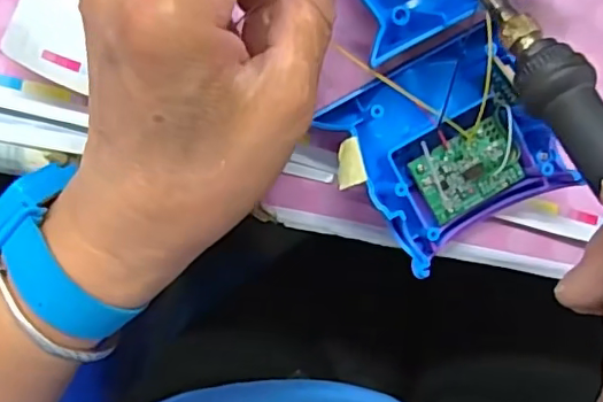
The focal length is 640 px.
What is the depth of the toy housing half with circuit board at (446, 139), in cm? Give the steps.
Edge pixels: (371, 202), (523, 108)
Real size ≈ 7.7 cm
Apparent size = √((523 - 371)² + (202 - 108)²) = 179 px
Distance = focal length × real size / apparent size = 640 × 7.7 / 179 = 27.5 cm
